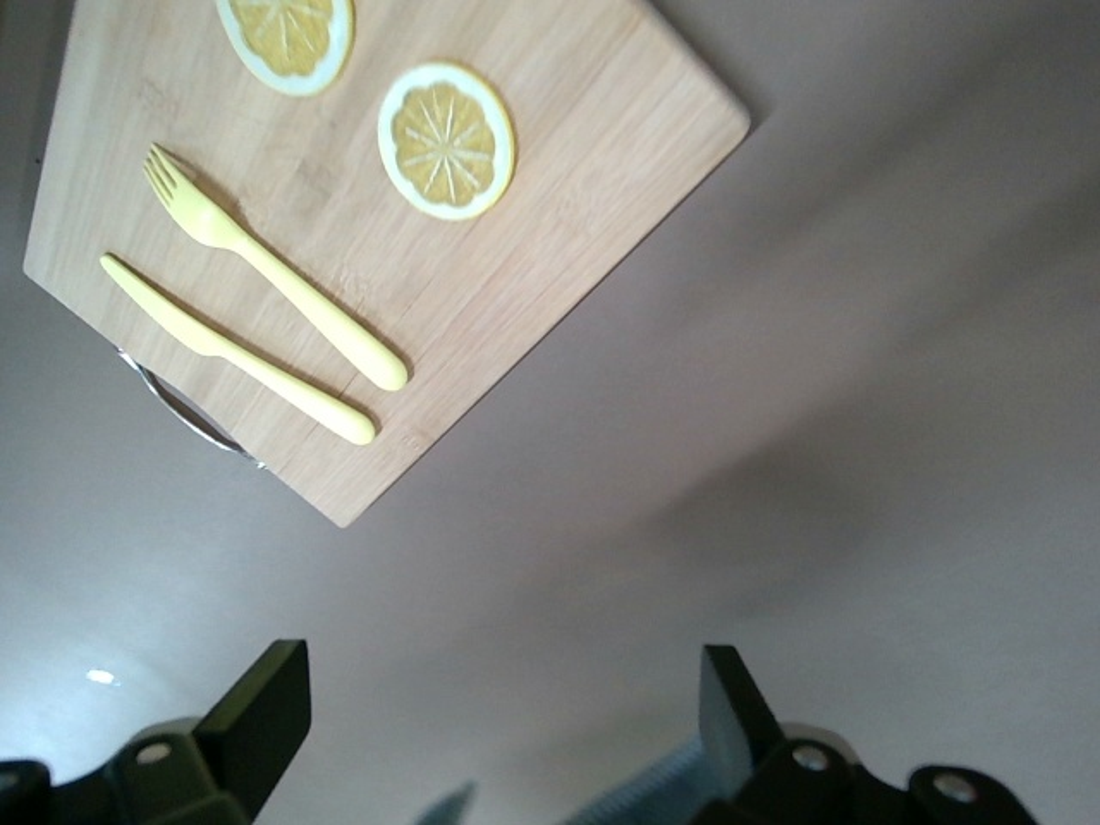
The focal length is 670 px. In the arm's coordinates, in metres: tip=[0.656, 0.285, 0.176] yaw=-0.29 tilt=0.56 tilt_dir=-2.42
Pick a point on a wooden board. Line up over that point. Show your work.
Wooden board: pixel (624, 121)
Where the gripper would land: (645, 343)
Gap right in the picture ≈ -0.012 m
Gap up in the picture ≈ 0.097 m
Picture right, in the arm's axes = (cos(yaw), sin(yaw)) = (cos(-0.29), sin(-0.29)) = (0.958, -0.286)
Picture up, in the arm's axes = (-sin(yaw), cos(yaw)) = (0.286, 0.958)
Move = gap right × picture right + gap up × picture up = -0.012 × (0.958, -0.286) + 0.097 × (0.286, 0.958) = (0.016, 0.096) m
New position = tip + move = (0.656, 0.285) + (0.016, 0.096) = (0.672, 0.381) m
Distance to move = √(0.016² + 0.096²) = 0.097 m
Already lined up (within 0.02 m)? 0.097 ≥ 0.02, so no
